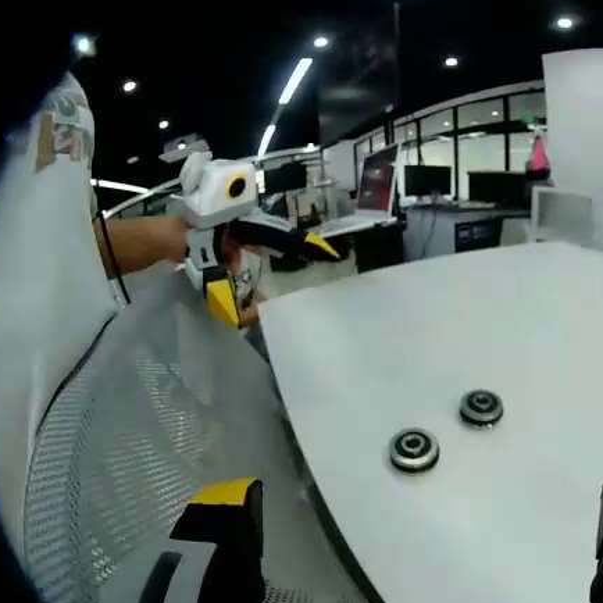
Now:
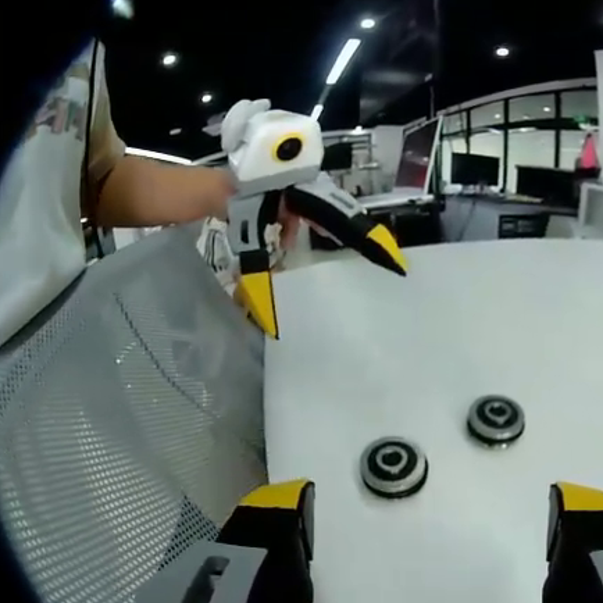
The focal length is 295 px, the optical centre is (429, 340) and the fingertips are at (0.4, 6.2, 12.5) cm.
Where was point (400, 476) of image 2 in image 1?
[420, 455]
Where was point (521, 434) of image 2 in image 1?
[502, 416]
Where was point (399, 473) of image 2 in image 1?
[419, 452]
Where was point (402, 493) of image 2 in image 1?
[423, 468]
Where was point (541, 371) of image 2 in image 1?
[511, 367]
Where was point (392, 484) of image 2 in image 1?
[415, 460]
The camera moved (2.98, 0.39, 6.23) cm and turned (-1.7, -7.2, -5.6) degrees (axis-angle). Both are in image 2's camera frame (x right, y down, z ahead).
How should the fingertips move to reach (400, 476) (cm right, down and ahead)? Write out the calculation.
Same point in image 1: (420, 455)
Lens distortion: small
Corrected for the turn = (420, 455) rotated by (1.7, 7.2, 5.6) degrees = (446, 446)
Parallax in x = 446 - 400 = 46 px
Pixels from centre = 446 - 429 = 17 px
Depth = (focal length × move right - pixels from centre × move ahead) / parallax = (295 × 2.98 - 17 × 6.23) / 46 = (879.1 - 105.91) / 46 = 773.19 / 46 = 16.8 cm
Right of the camera ≈ -1.8 cm
Down from the camera ≈ 8.4 cm
Offset = (right, down, depth) - fingertips = (-1.8, 8.4, 16.8) - (0.4, 6.2, 12.5) = (-2.2, 2.2, 4.3) cm
Between the fingers? no
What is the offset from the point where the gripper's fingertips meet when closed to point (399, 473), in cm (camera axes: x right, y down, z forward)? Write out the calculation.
Same point in image 1: (419, 452)
Lens distortion: small
Corrected for the turn = (419, 452) rotated by (1.7, 7.2, 5.6) degrees = (446, 443)
Parallax in x = 446 - 399 = 47 px
Pixels from centre = 446 - 429 = 17 px
Depth = (focal length × move right - pixels from centre × move ahead) / parallax = (295 × 2.98 - 17 × 6.23) / 47 = (879.1 - 105.91) / 47 = 773.19 / 47 = 16.5 cm
Right of the camera ≈ -1.8 cm
Down from the camera ≈ 8.0 cm
Offset = (right, down, depth) - fingertips = (-1.8, 8.0, 16.5) - (0.4, 6.2, 12.5) = (-2.2, 1.8, 4.0) cm
Between the fingers? no
